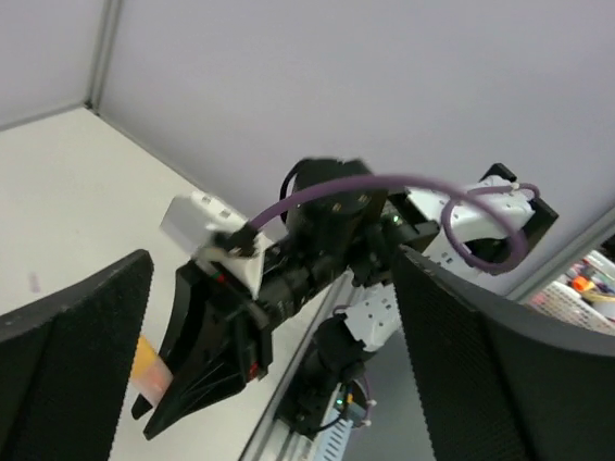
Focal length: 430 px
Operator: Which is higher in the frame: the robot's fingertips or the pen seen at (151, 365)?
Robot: the robot's fingertips
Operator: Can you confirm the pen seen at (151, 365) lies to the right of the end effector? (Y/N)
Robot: N
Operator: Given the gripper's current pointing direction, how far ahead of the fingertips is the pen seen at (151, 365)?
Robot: 1.9 cm
